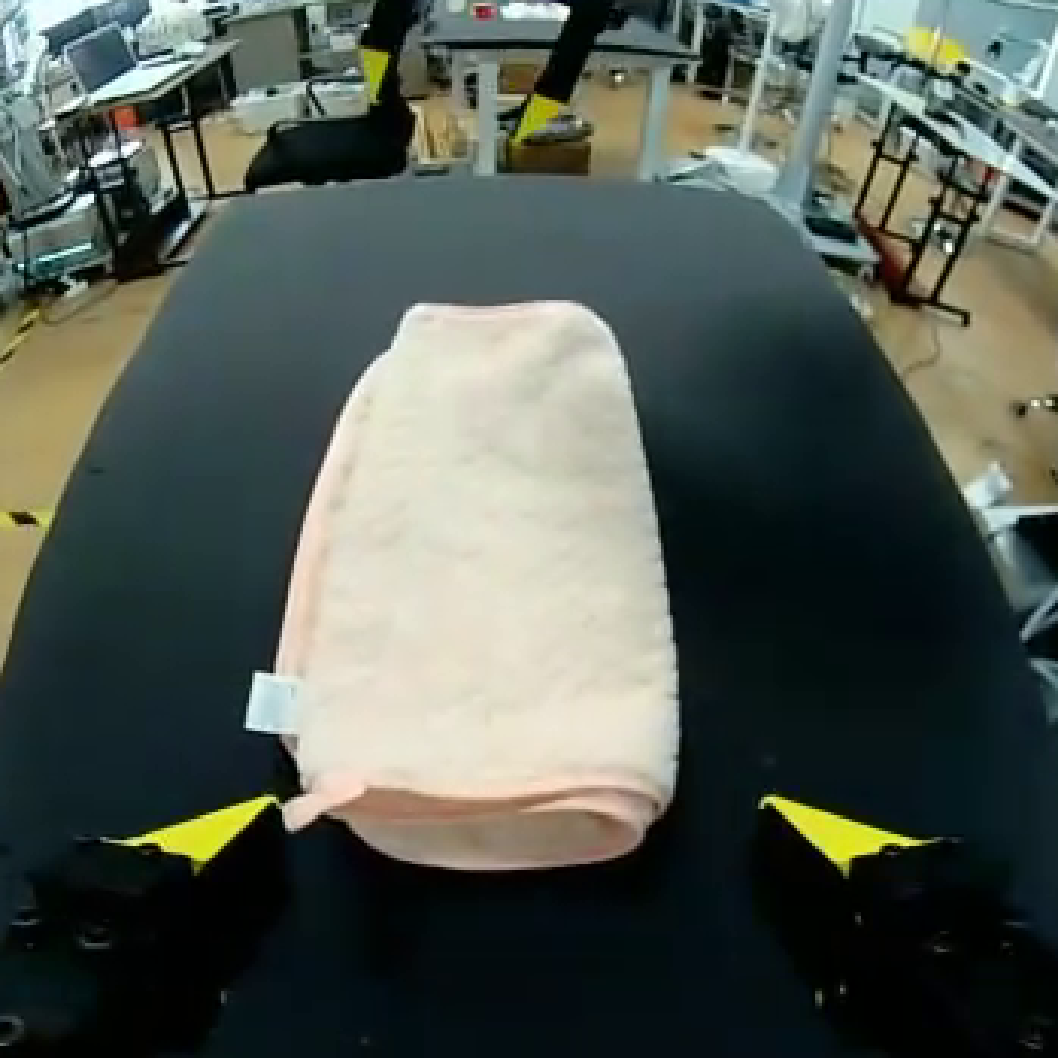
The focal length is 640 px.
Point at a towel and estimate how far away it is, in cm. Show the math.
Pixel: (486, 577)
Opposite edges: (289, 586), (665, 586)
Size in the image = 665 − 289 = 376 px
Actual size ≈ 19.6 cm
Depth = focal length × actual size / size in the image = 640 × 19.6 / 376 = 33.4 cm
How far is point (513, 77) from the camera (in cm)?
190.2
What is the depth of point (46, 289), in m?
1.676
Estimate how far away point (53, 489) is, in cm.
124.4
